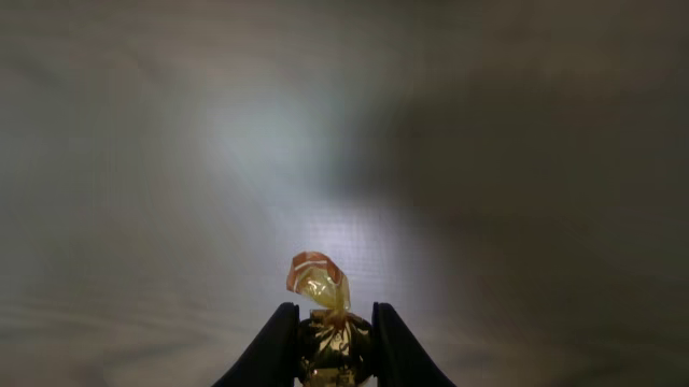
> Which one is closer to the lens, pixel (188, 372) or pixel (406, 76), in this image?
pixel (406, 76)
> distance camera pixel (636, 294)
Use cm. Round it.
about 23 centimeters
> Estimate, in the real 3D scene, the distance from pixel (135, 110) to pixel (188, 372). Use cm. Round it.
about 20 centimeters
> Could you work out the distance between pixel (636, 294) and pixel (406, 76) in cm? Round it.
about 21 centimeters
